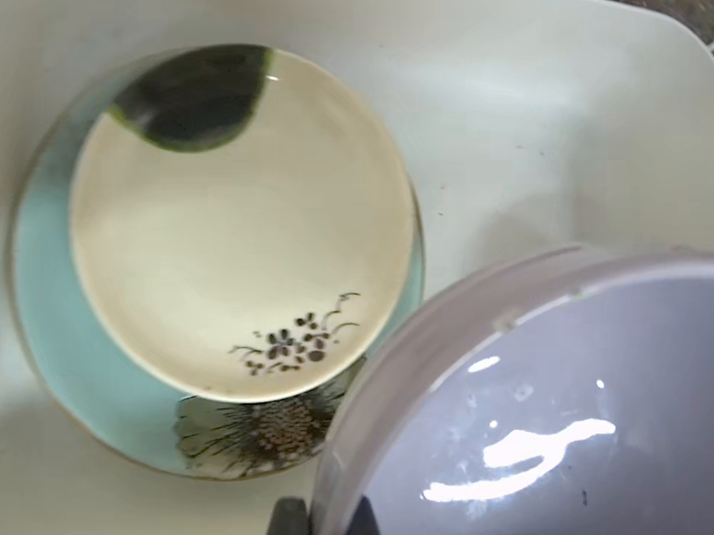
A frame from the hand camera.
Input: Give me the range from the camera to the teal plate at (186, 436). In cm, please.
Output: 23.1 cm.
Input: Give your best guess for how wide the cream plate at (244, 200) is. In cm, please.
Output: 15.5 cm.
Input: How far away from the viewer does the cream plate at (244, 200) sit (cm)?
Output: 23.8 cm.
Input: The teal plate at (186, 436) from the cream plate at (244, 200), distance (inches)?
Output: 4.2 in.
